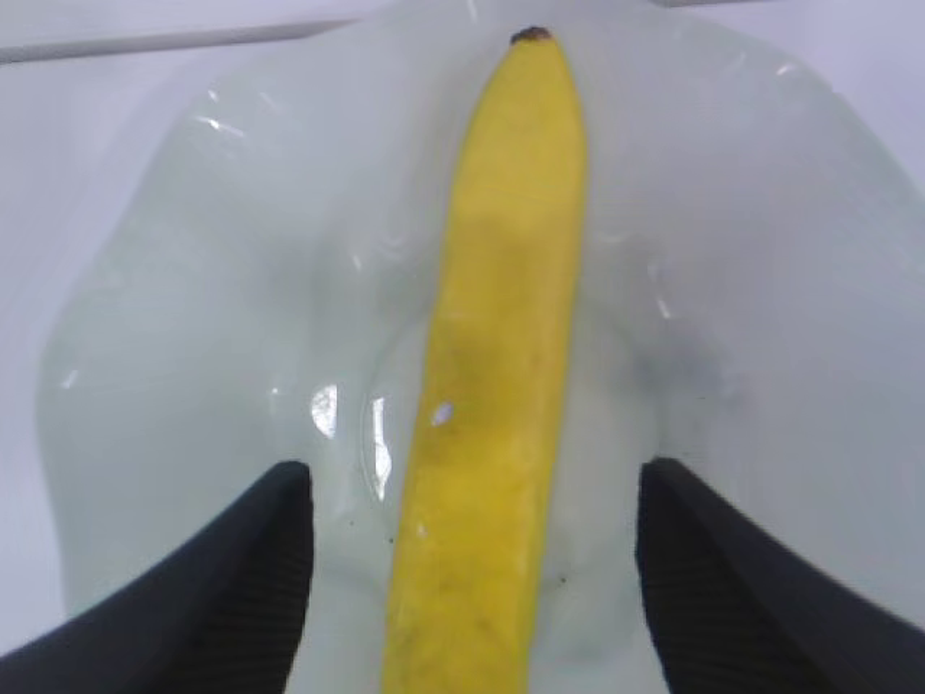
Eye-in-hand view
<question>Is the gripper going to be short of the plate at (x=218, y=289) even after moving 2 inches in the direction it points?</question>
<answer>yes</answer>
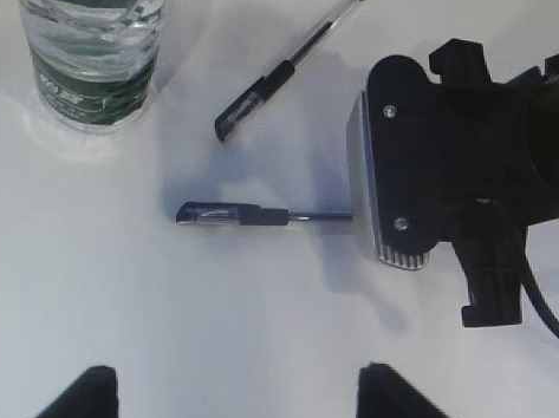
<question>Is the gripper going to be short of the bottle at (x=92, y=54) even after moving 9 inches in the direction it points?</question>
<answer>no</answer>
